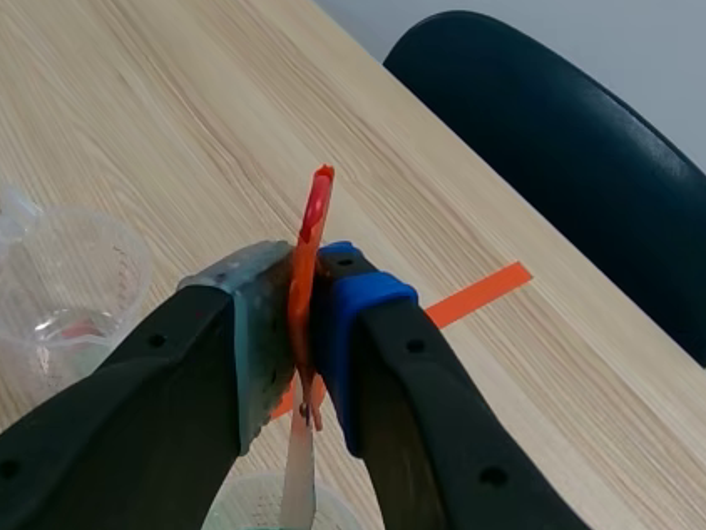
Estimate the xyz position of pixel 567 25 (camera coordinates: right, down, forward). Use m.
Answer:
(0.325, -0.362, 0.972)

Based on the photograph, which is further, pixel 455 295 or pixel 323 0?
pixel 323 0

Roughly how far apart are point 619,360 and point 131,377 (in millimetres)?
488

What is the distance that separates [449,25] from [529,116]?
0.422ft

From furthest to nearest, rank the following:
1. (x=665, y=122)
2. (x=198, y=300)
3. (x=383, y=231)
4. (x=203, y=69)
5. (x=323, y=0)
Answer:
(x=665, y=122)
(x=323, y=0)
(x=203, y=69)
(x=383, y=231)
(x=198, y=300)

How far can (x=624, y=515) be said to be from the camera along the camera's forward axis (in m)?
0.422

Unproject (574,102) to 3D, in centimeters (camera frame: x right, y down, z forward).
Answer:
(21.1, -15.4, 61.4)

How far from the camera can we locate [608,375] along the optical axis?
1.614 feet

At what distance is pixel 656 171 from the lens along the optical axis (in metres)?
0.572

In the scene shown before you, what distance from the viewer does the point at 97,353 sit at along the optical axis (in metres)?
0.351

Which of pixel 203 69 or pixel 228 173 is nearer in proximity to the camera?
pixel 228 173

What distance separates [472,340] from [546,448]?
0.092m

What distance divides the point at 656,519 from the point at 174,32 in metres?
0.598

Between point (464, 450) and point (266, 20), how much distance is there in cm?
70.5

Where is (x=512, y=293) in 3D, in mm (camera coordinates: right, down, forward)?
(128, 23, 525)

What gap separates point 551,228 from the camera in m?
0.585

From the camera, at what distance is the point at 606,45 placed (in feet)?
3.274

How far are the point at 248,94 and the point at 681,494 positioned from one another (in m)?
0.486

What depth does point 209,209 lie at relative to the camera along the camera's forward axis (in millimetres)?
517

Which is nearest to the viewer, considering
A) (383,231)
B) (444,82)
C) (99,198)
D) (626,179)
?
(99,198)

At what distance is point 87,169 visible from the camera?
1.702 ft

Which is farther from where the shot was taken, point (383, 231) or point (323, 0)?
point (323, 0)

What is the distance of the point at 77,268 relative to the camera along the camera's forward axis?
0.416 meters
